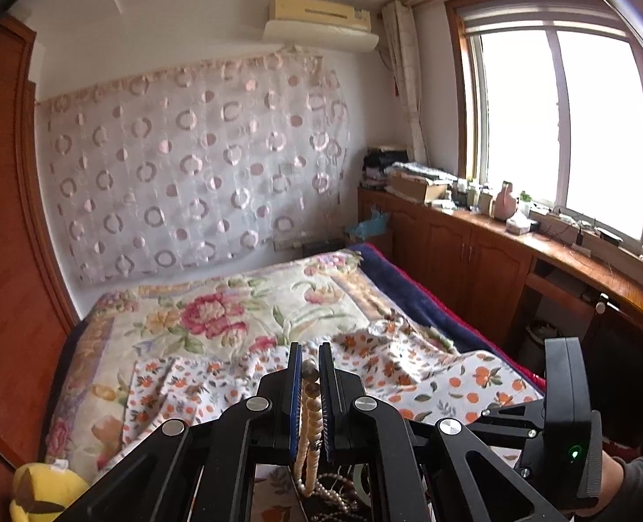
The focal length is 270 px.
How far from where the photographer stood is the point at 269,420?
0.230 feet

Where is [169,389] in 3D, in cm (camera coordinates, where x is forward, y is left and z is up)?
(62.4, 43.3, -36.0)

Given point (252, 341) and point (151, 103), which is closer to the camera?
point (252, 341)

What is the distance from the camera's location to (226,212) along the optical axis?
1895mm

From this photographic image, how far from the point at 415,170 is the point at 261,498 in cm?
185.3

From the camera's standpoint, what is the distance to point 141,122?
1377 mm

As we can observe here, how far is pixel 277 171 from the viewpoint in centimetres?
194.3

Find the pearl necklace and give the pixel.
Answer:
(314, 422)

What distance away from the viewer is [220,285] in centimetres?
121.9

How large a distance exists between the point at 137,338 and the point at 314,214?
162.0 centimetres

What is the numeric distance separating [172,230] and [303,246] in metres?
1.041

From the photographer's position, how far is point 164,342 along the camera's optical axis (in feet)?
2.780

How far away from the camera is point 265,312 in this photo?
3.387 ft

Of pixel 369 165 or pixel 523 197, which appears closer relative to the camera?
pixel 523 197

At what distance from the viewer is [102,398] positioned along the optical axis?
1.685 feet

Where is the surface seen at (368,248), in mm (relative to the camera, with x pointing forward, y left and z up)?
(1508, -259, 71)

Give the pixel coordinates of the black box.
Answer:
(337, 519)

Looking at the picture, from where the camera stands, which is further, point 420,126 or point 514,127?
point 420,126

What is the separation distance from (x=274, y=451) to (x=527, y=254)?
1.407m
